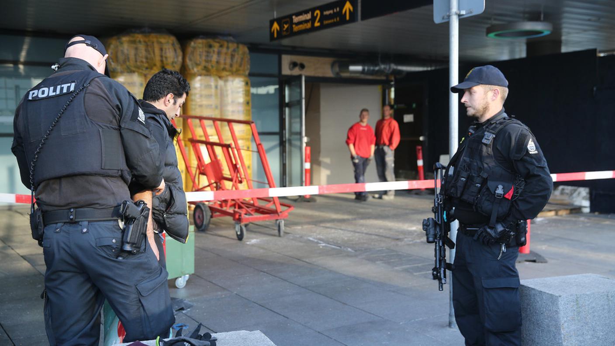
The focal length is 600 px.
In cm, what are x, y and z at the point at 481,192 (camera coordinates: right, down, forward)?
(99, 11, 344)

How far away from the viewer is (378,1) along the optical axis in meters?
8.38

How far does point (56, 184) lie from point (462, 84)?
7.55 ft

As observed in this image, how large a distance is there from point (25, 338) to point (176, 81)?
244 centimetres

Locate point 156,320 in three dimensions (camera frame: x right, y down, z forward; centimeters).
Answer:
(-71, 69, 285)

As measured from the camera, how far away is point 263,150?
8695mm

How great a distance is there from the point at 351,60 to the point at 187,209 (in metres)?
12.4

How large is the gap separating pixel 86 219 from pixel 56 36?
421 inches

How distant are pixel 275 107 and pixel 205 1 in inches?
203

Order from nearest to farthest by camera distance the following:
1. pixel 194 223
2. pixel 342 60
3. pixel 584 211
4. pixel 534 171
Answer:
pixel 534 171 → pixel 194 223 → pixel 584 211 → pixel 342 60

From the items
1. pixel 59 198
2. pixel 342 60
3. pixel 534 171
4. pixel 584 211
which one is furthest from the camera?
pixel 342 60

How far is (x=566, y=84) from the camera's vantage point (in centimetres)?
1219

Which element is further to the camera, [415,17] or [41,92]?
[415,17]

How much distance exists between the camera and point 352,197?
542 inches

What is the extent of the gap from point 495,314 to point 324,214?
7.85 meters

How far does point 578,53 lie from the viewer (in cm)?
1184

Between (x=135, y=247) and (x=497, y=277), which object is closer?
(x=135, y=247)

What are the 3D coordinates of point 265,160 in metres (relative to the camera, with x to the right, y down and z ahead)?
(-0.62, -0.18, 8.92)

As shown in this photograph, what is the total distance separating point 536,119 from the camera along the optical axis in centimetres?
1302

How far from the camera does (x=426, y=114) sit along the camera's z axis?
15.4 m

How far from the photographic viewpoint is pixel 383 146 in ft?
43.8

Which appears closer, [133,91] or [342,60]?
[133,91]

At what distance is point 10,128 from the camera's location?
464 inches
